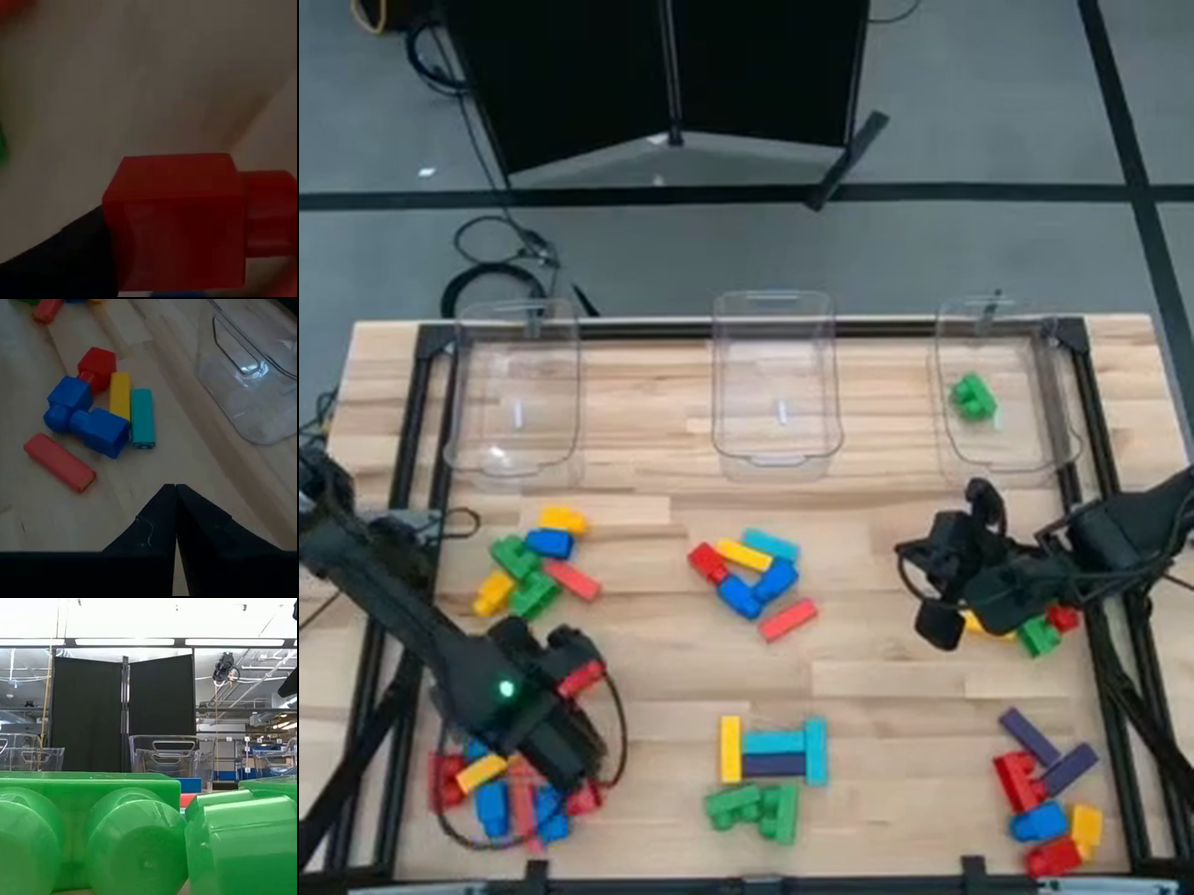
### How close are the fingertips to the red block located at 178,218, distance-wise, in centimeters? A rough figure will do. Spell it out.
Three centimetres

